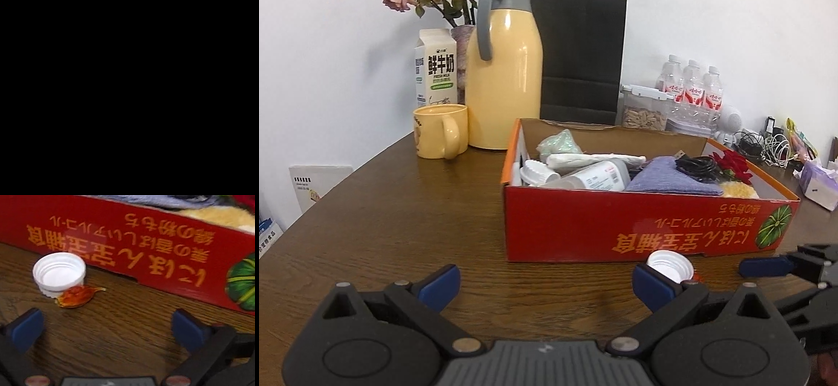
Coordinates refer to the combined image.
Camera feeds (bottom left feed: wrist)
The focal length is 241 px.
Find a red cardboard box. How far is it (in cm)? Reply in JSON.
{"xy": [141, 248], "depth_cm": 17.0}
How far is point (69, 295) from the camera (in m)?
0.170
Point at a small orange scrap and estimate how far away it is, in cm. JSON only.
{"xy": [78, 296], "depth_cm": 17.1}
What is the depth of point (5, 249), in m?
0.232
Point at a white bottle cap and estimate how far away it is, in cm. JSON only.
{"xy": [59, 270], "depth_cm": 18.5}
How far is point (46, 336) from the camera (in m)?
0.153
